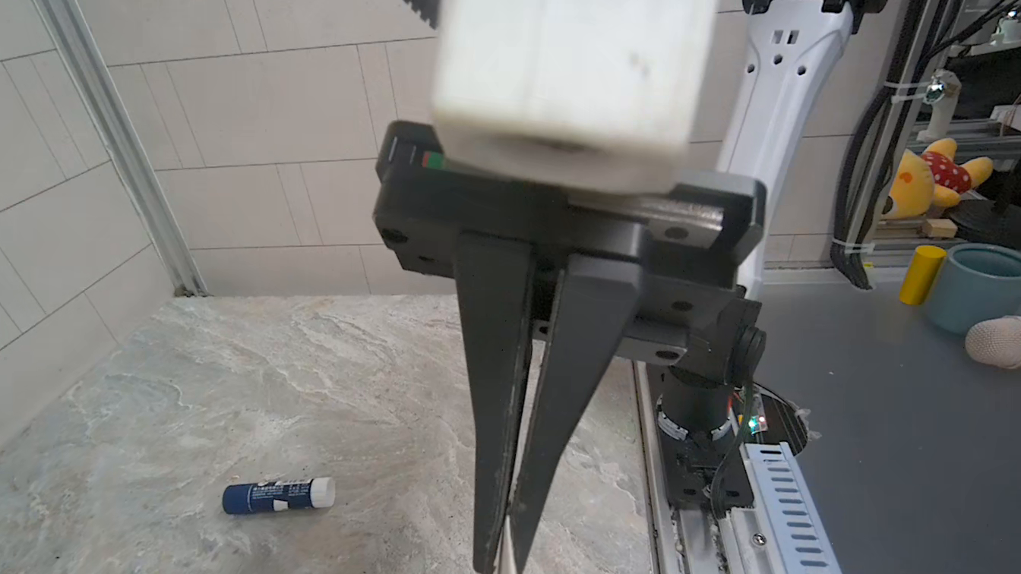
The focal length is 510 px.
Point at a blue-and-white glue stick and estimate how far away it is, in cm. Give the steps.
Pixel: (273, 495)
Opposite edges: (221, 501), (333, 491)
Size in the image = sqrt((333 - 221)^2 + (501 - 491)^2) = 112 px
Real size ≈ 10.4 cm
Distance = focal length * real size / size in the image = 510 * 10.4 / 112 = 47.4 cm
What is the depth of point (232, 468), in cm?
53.1
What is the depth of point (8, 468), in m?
0.56
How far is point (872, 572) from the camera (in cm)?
38.9
